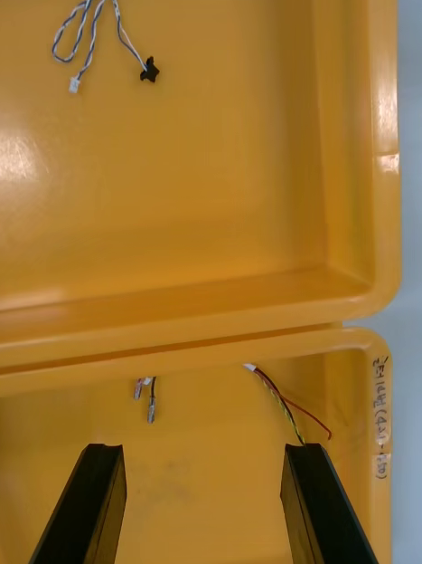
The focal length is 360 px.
- How far away from the viewer does the spot at (x=94, y=291) sit (inches)? No need to be exact.
- 10 inches.
- How far is the spot at (x=211, y=488) from me, looking through this camera (inches)? No need to be exact.
- 12 inches.
- how far away is the spot at (x=275, y=258) from the camera in this shot
Give it in inches. No need to be exact.
- 11 inches.
